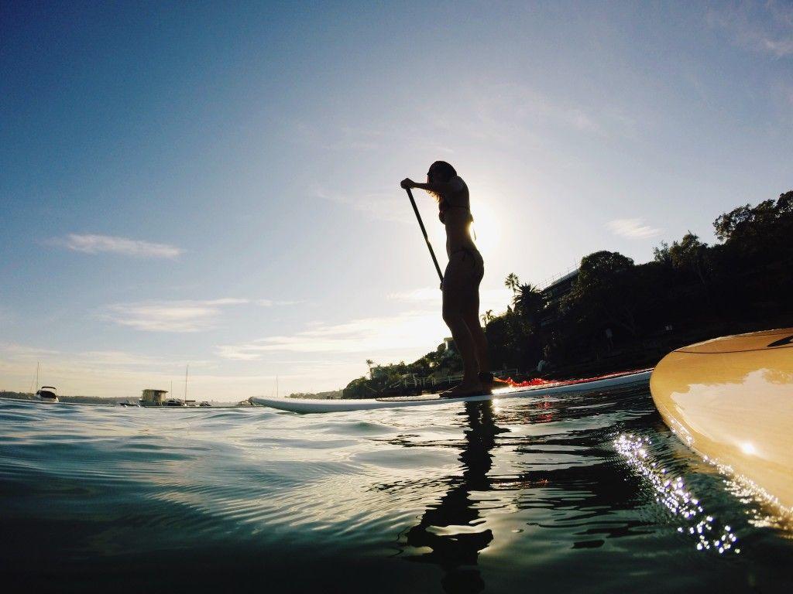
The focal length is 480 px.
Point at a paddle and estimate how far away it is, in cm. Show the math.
Position in the image: (425, 236)
Edge pixels: (407, 188), (442, 288)
Span in pixels = sqrt((442 - 407)^2 + (288 - 188)^2) = 106 px
Actual span ≈ 83.7 cm
Depth = focal length * actual span / span in pixels = 480 * 83.7 / 106 = 379.0 cm
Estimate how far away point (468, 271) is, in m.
3.20
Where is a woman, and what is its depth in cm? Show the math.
Position in the image: (460, 278)
Edge pixels: (442, 161), (477, 394)
Span in pixels = sqrt((477 - 442)^2 + (394 - 161)^2) = 236 px
Actual span ≈ 156.2 cm
Depth = focal length * actual span / span in pixels = 480 * 156.2 / 236 = 317.7 cm
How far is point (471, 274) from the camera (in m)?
3.21
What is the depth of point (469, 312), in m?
3.22
